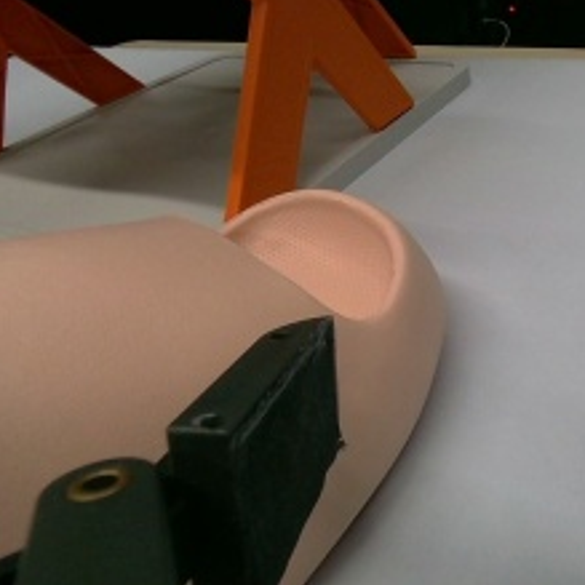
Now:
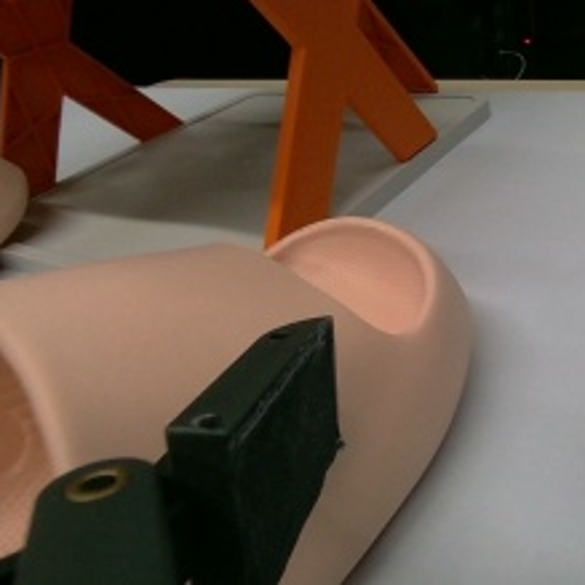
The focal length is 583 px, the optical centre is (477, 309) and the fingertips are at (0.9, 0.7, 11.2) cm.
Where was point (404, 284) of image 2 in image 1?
[371, 263]
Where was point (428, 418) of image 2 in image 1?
[397, 408]
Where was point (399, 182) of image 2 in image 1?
[372, 153]
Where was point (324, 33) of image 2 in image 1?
out of view
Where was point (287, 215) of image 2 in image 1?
[248, 185]
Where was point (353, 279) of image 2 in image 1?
[317, 257]
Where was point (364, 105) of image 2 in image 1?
[334, 69]
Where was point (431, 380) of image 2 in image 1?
[399, 368]
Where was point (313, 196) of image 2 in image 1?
[278, 165]
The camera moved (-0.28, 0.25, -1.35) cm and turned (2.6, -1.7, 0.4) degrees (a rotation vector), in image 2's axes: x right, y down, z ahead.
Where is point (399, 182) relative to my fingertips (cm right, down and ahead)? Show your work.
In image 1: (372, 153)
Lens distortion: small
Without the rotation = (372, 153) rotated by (-2.6, 1.7, -0.4) degrees = (390, 182)
Disparity in x = 390 - 399 = -9 px, too small to triangulate
Estimated depth ≈ 32.4 cm
Right of the camera = (x - centre x) * depth / focal length = (399 - 477) * 32.4 / 583 = -4.3 cm
Down from the camera = (y - centre y) * depth / focal length = (182 - 309) * 32.4 / 583 = -7.1 cm
Offset = (right, down, depth) - fingertips = (-4.3, -7.1, 32.4) - (0.9, 0.7, 11.2) = (-5.2, -7.8, 21.2) cm
Between the fingers? no
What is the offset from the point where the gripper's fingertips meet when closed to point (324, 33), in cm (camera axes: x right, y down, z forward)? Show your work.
In image 1: out of view, so can't triangulate
Estimated depth ≈ 25.4 cm
Right of the camera = (x - centre x) * depth / focal length = (324 - 477) * 25.4 / 583 = -6.7 cm
Down from the camera = (y - centre y) * depth / focal length = (33 - 309) * 25.4 / 583 = -12.0 cm
Offset = (right, down, depth) - fingertips = (-6.7, -12.0, 25.4) - (0.9, 0.7, 11.2) = (-7.6, -12.7, 14.2) cm
Between the fingers? no
